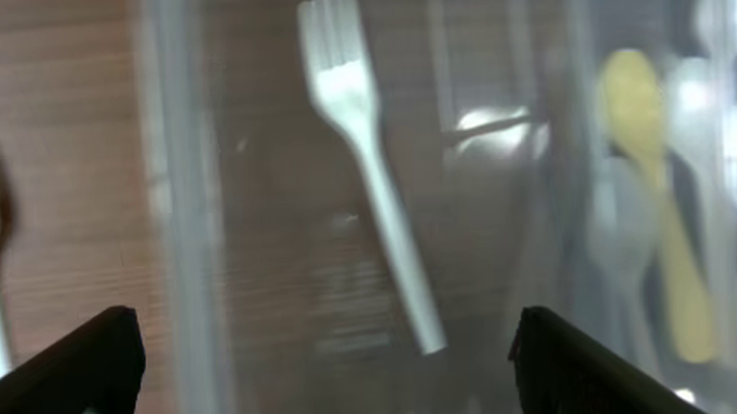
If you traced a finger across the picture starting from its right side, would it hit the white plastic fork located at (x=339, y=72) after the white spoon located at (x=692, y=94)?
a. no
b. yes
b.
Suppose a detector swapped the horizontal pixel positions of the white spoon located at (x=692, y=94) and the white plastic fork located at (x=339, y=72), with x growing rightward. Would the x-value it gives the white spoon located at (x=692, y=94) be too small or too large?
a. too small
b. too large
a.
